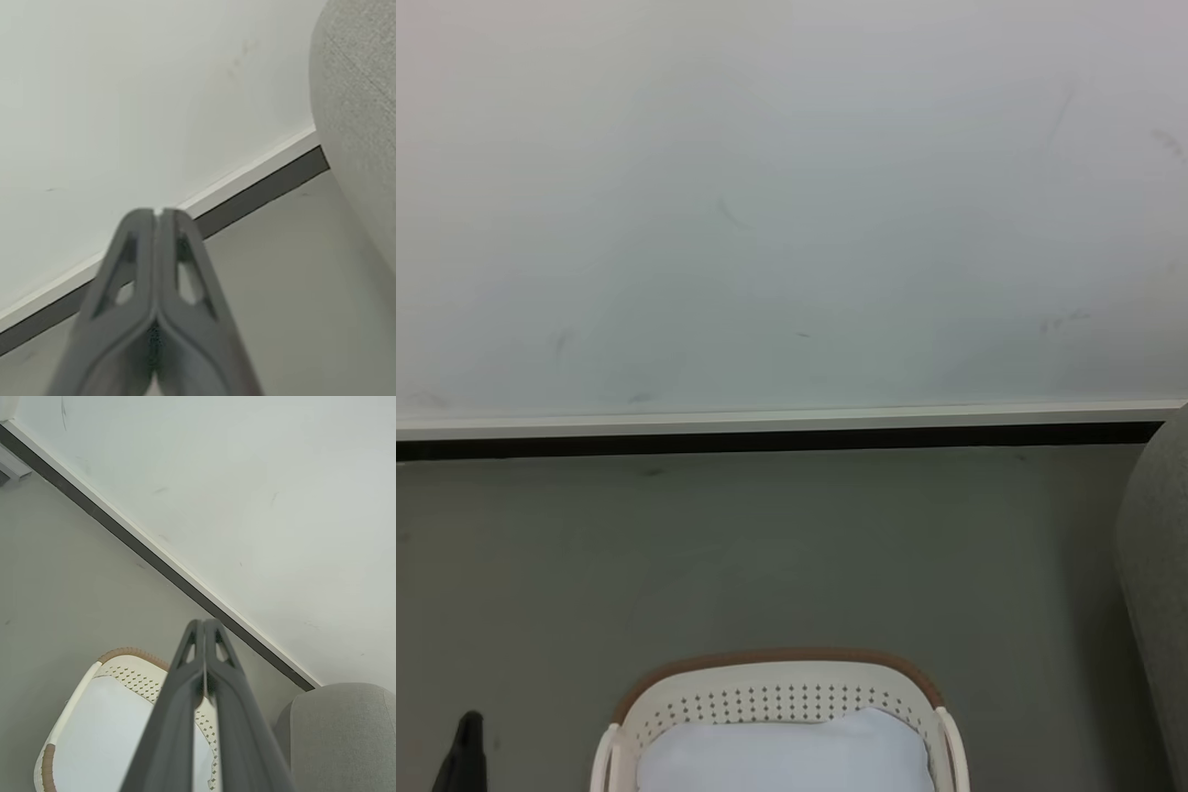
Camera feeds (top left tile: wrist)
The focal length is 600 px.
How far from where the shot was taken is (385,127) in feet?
1.096

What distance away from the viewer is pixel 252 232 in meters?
0.821

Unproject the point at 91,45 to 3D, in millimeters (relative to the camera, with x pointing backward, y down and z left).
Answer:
(-665, -173, 122)

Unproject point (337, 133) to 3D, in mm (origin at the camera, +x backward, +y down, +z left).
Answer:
(-407, -43, -93)

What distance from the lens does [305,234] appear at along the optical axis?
0.765 m

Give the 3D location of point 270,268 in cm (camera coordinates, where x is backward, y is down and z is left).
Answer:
(-75.9, 9.0, -8.9)

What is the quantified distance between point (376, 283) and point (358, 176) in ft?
1.040

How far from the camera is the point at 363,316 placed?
64.5cm

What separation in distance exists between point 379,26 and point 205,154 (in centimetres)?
42.7

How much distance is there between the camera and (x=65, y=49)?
0.662 meters

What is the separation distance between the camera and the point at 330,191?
0.787m

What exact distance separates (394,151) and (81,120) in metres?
0.469

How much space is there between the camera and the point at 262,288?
0.746 meters

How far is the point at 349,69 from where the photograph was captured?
1.248ft

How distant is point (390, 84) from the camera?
13.21 inches
